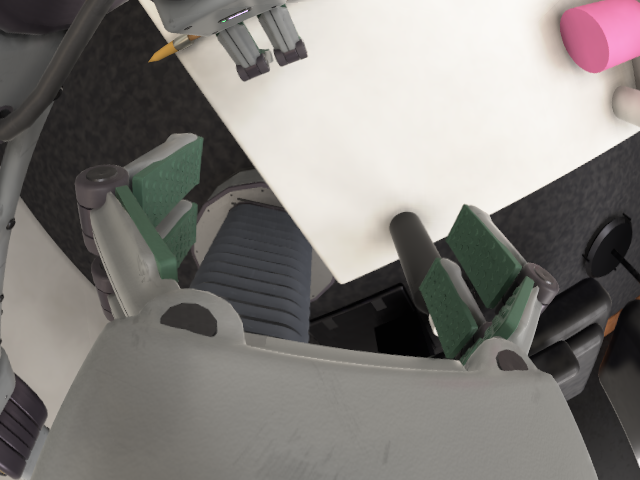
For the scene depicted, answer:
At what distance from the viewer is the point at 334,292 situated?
5.155 feet

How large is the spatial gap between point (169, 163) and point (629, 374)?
59.87 inches

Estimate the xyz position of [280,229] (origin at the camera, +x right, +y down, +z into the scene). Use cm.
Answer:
(-12.1, -3.2, 92.4)

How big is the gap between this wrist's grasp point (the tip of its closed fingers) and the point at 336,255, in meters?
0.272

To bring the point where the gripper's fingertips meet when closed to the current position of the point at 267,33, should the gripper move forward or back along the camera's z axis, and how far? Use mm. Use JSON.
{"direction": "forward", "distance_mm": 40}

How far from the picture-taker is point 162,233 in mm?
99

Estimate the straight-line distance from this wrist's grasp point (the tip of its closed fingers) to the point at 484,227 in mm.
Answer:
66

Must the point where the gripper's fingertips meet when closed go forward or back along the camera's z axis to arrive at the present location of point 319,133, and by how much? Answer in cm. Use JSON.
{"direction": "forward", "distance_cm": 18.3}

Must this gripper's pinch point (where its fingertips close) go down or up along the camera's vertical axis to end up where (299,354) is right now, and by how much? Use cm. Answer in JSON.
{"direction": "down", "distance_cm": 2.5}

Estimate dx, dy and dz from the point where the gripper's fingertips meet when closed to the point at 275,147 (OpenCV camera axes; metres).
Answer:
(-0.052, -0.094, 0.191)

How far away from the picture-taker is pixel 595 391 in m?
1.708

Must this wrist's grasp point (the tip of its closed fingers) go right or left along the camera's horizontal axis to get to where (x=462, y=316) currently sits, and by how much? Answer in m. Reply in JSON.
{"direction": "right", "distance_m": 0.053}

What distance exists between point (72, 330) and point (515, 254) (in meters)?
2.032

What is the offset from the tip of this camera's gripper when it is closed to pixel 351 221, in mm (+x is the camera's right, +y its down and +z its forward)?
(36, -15, 242)

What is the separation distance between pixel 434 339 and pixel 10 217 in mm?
2049

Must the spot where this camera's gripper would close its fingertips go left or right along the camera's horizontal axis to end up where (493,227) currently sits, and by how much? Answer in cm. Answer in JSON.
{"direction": "right", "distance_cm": 6.6}

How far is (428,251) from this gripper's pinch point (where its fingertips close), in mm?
191

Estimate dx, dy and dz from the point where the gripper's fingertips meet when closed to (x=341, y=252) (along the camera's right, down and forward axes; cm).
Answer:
(2.6, 2.4, 26.7)

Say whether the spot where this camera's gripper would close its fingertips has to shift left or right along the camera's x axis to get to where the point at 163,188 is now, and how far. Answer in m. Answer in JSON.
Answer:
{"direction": "left", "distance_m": 0.051}

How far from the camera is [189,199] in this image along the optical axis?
1279 millimetres
